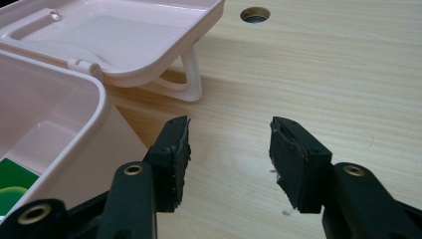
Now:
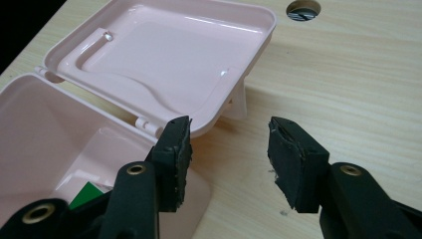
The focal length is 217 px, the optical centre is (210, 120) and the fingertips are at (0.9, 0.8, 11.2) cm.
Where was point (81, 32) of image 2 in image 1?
[22, 7]
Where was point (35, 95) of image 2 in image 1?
out of view
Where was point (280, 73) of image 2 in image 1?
[235, 63]
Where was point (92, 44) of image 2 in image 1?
[34, 19]
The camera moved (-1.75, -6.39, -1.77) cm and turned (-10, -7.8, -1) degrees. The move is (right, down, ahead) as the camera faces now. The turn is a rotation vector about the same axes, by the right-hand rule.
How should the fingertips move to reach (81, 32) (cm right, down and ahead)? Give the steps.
In image 1: (22, 7)
Lens distortion: small
Without the rotation = (22, 7) rotated by (10, 7.8, 1) degrees = (54, -34)
Parallax in y = -34 - 32 = -66 px
Pixels from centre = -34 - 120 = -154 px
Depth = (focal length · move down - pixels from centre · move ahead) / parallax = (217 · (-6.39) - (-154) · (-1.77)) / (-66) = (-1386.63 - 272.58) / (-66) = -1659.21 / (-66) = 25.1 cm
Right of the camera ≈ -15.1 cm
Down from the camera ≈ -10.3 cm
From the fingertips = (right, down, depth) - fingertips = (-15.1, -10.3, 25.1) - (0.9, 0.8, 11.2) = (-16.0, -11.1, 13.9) cm
Would closing now pinch that exact spot? no
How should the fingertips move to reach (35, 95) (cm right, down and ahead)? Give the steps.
In image 1: out of view, so can't triangulate
Estimated depth ≈ 23.6 cm
Right of the camera ≈ -19.3 cm
Down from the camera ≈ -2.7 cm
From the fingertips = (right, down, depth) - fingertips = (-19.3, -2.7, 23.6) - (0.9, 0.8, 11.2) = (-20.2, -3.5, 12.4) cm
Would closing now pinch that exact spot? no
